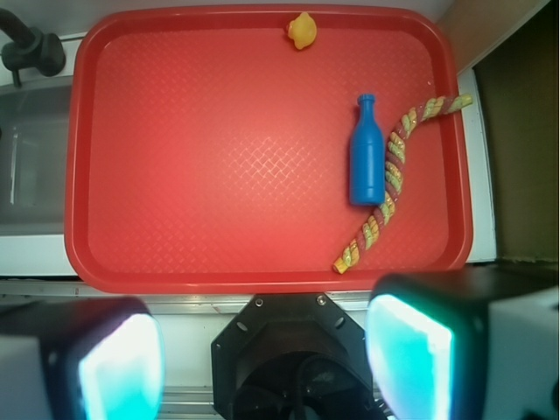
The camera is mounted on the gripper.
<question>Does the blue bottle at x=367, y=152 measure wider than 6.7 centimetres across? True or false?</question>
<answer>False</answer>
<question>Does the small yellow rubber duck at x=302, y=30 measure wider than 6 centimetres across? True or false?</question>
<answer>False</answer>
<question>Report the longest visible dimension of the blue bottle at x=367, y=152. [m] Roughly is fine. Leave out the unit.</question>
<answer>0.11</answer>
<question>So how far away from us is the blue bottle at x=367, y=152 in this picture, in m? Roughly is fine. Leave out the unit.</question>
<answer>0.27</answer>
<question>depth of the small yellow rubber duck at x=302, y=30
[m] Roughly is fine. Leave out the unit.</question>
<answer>0.29</answer>
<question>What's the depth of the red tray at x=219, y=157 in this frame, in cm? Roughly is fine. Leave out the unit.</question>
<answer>29</answer>
